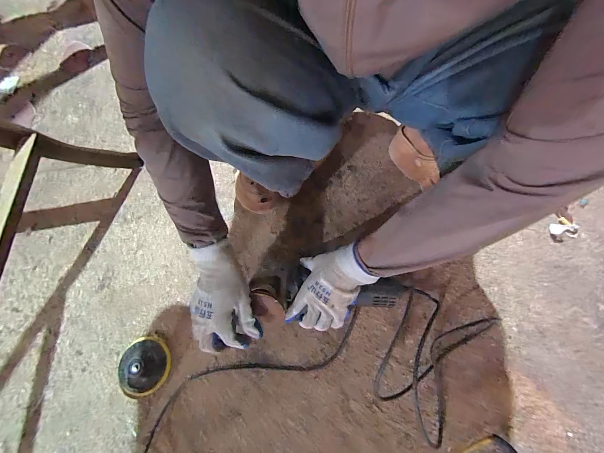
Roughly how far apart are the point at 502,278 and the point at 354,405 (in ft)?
1.192

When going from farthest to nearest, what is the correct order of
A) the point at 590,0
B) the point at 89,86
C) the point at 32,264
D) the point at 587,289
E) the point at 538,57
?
the point at 89,86
the point at 32,264
the point at 587,289
the point at 538,57
the point at 590,0

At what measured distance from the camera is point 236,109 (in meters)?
0.212

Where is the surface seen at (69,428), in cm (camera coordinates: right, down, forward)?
(-40.4, 35.2, 46.7)

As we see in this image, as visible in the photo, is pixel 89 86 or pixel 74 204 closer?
pixel 74 204

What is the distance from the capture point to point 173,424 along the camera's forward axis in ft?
1.509

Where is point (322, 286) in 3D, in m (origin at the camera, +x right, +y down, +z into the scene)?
(0.032, 0.093, 0.418)

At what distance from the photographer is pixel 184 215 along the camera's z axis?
352 millimetres

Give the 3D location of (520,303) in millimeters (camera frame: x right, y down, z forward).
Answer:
(410, 145, 502)

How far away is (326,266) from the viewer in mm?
408

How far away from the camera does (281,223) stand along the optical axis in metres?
0.573

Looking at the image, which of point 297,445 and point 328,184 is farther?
point 328,184

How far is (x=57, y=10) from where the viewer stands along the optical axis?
0.869m

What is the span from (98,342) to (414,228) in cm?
59.8

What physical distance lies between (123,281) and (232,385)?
12.12 inches

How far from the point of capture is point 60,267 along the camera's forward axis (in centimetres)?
57.1

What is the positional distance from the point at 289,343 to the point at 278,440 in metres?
0.149

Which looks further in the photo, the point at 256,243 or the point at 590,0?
the point at 256,243

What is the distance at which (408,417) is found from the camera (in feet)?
1.468

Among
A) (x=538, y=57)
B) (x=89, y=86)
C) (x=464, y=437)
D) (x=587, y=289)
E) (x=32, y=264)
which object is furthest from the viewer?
(x=89, y=86)

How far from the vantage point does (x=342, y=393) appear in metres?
0.463

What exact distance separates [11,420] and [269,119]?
69.7cm

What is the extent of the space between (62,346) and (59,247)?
8.28 inches
